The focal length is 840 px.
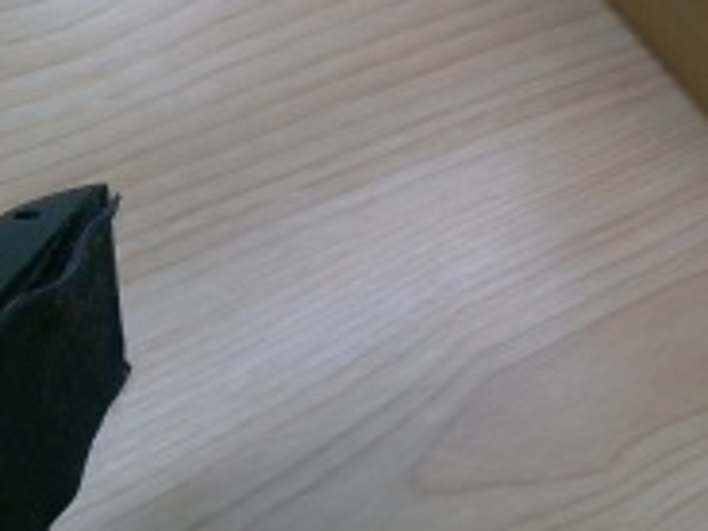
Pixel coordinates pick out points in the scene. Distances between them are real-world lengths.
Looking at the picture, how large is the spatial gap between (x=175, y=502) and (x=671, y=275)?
10.2cm

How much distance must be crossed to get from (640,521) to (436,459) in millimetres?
35

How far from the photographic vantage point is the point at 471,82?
0.183 m

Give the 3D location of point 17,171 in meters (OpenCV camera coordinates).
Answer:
(-0.065, -0.018, 0.160)

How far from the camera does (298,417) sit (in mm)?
143

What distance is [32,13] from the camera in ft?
0.589

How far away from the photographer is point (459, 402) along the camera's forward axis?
0.147m

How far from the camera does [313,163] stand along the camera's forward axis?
169 mm

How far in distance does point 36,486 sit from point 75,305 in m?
0.018

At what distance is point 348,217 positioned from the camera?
16.3 centimetres

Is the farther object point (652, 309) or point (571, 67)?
point (571, 67)

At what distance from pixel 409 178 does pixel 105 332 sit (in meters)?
0.089

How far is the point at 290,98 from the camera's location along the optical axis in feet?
0.578

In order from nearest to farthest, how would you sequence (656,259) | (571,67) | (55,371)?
1. (55,371)
2. (656,259)
3. (571,67)

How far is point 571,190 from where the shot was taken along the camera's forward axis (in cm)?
17.2

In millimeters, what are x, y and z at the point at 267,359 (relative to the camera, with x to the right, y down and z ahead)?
(-15, 16, 148)

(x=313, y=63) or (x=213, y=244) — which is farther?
(x=313, y=63)

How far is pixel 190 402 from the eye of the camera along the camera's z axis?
143 mm

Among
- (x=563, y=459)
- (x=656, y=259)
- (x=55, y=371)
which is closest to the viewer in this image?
(x=55, y=371)

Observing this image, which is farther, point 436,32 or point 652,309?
point 436,32

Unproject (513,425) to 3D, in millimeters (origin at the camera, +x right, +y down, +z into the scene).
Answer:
(28, 27, 146)

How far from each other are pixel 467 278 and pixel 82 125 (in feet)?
0.271
